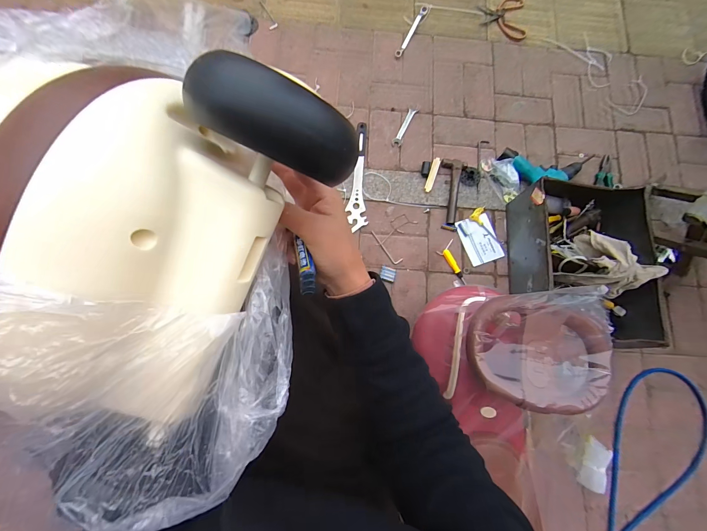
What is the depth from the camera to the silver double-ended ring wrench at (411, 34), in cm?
97.8
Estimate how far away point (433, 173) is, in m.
0.920
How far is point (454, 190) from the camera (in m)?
0.900
